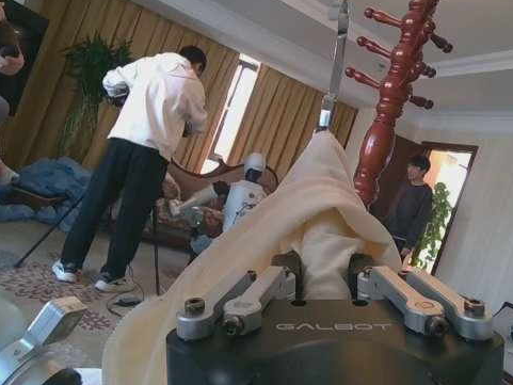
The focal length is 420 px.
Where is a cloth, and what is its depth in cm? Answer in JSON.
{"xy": [165, 100], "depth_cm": 252.5}
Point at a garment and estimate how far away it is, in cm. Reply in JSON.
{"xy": [131, 170], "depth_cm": 251.1}
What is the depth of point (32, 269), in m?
2.429
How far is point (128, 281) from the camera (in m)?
2.686
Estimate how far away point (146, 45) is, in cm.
467.6
